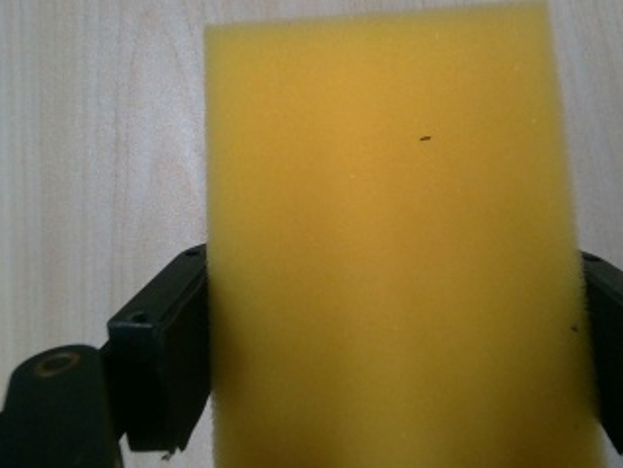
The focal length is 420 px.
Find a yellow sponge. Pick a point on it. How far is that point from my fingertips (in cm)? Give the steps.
Where the fingertips would meet: pixel (375, 258), depth ≈ 11.2 cm
Yellow sponge: pixel (402, 351), depth ≈ 6.6 cm
Forward = object depth − fingertip depth = 6.6 − 11.2 = -4.6 cm
Right of the fingertips ≈ 0.0 cm
Down from the fingertips ≈ 1.2 cm
Distance = √(forward² + right² + down²) = √((-4.6)² + 0.0² + 1.2²) = 4.8 cm
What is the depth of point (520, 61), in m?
0.07
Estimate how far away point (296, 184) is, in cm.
6.9
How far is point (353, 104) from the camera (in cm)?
6.9
